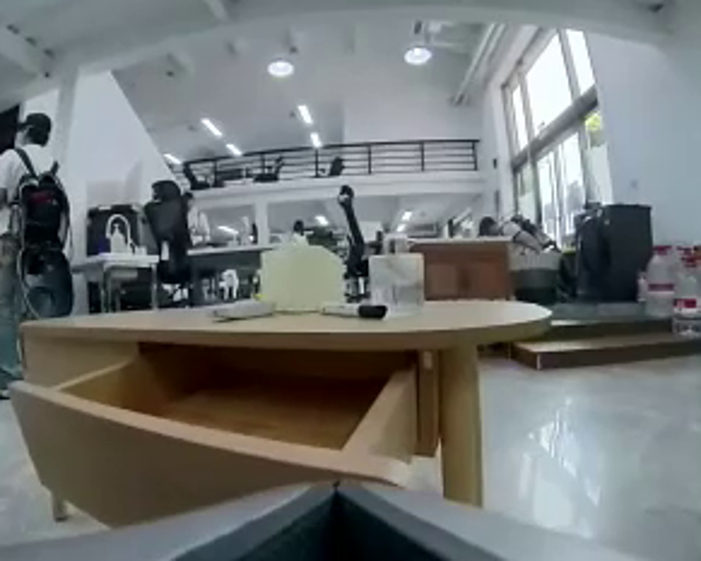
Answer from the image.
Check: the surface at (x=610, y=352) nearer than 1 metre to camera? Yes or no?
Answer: No
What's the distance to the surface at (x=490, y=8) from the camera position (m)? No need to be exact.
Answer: Roughly 2.48 metres
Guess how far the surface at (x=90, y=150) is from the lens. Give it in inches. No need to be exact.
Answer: Roughly 115 inches
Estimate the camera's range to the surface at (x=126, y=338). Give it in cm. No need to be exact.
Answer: Roughly 41 centimetres
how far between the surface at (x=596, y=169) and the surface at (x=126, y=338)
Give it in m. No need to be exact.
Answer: Roughly 5.79 metres
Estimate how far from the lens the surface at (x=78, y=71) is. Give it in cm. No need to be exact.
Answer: Roughly 262 centimetres
